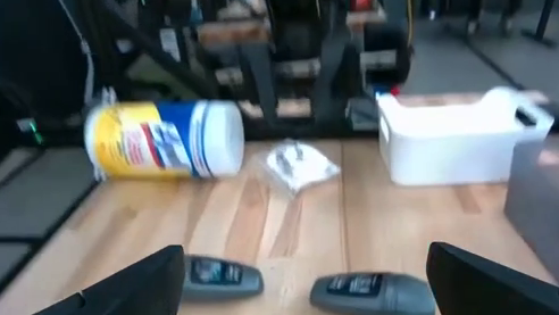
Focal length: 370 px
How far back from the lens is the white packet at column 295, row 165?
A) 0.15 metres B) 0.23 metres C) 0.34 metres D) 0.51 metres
D
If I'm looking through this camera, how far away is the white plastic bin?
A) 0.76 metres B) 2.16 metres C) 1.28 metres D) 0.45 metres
D
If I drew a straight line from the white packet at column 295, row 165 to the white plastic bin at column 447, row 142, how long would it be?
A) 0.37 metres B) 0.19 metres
B
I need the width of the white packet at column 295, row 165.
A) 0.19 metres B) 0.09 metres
B
